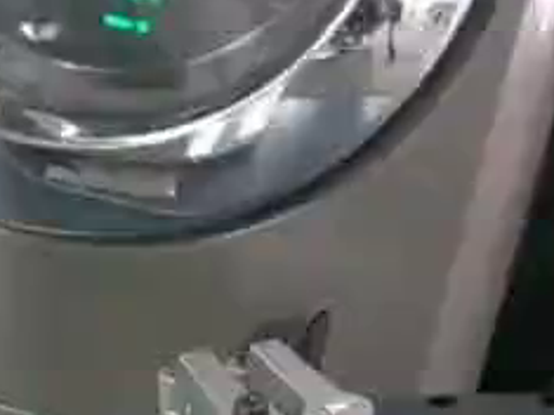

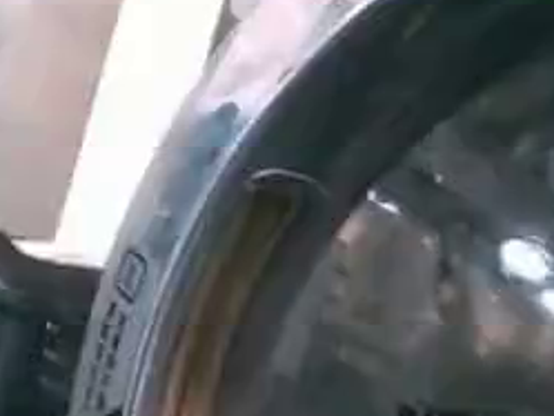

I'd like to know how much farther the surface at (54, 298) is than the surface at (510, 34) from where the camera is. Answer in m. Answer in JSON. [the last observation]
{"value_m": 1.312}
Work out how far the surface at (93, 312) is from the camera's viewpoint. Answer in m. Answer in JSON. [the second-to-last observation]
{"value_m": 0.632}
